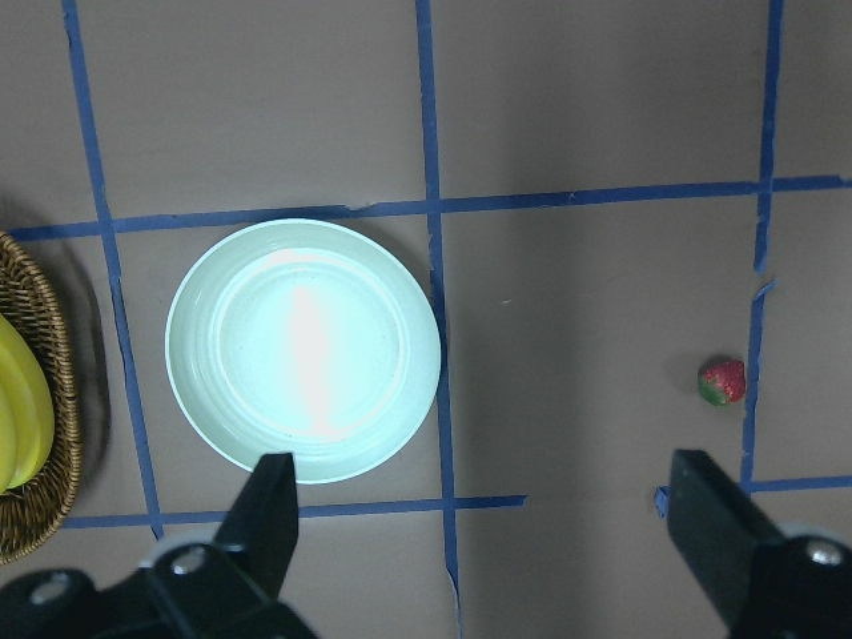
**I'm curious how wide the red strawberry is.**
3 cm

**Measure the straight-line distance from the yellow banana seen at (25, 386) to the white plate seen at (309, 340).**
20 cm

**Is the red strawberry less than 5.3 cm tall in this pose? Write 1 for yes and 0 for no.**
1

